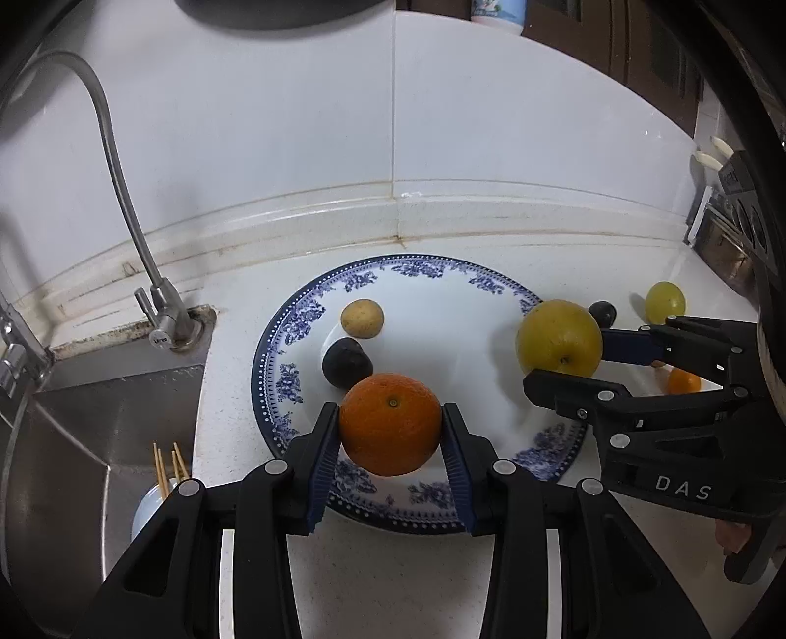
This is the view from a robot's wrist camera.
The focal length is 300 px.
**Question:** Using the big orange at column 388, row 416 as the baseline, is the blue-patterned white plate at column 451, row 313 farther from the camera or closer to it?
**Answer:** farther

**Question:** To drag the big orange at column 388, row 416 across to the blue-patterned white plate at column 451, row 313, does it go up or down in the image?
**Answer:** up

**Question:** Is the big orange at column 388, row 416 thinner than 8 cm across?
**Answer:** yes

